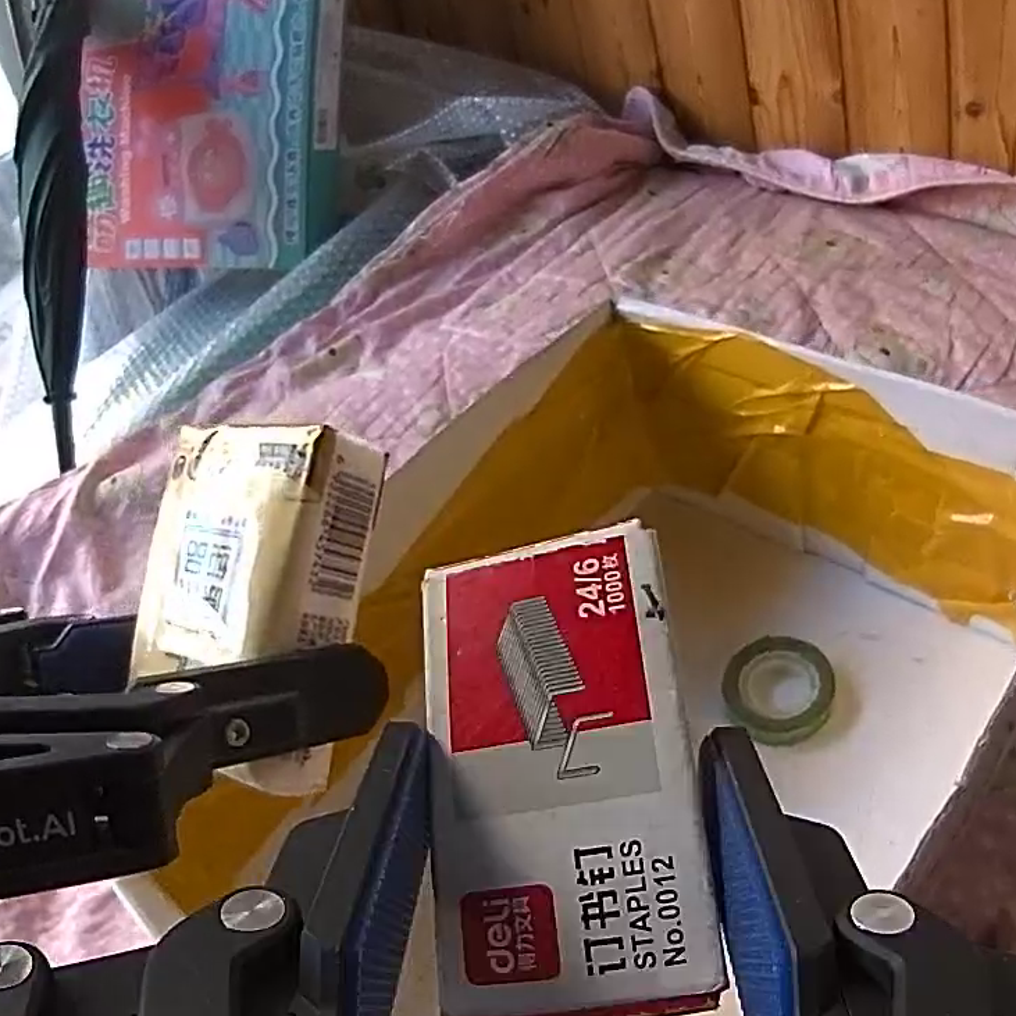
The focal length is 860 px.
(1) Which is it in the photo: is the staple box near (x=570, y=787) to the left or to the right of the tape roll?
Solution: Left.
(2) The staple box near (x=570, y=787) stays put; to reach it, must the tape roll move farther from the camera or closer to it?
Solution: Closer.
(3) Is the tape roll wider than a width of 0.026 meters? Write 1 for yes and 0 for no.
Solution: 1
